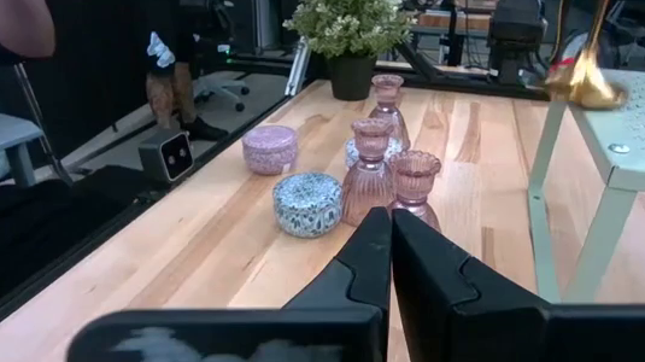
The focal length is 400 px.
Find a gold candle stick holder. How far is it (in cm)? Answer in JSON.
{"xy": [576, 85], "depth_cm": 27.0}
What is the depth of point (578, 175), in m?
0.465
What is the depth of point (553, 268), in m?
0.327
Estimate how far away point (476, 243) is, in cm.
35.5
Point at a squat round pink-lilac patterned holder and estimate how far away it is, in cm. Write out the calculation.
Location: (269, 140)
Edge pixels: (244, 150), (297, 150)
Apparent size = 297 − 244 = 53 px
Actual size ≈ 5.8 cm
Depth = focal length × actual size ÷ apparent size = 400 × 5.8 ÷ 53 = 43.8 cm
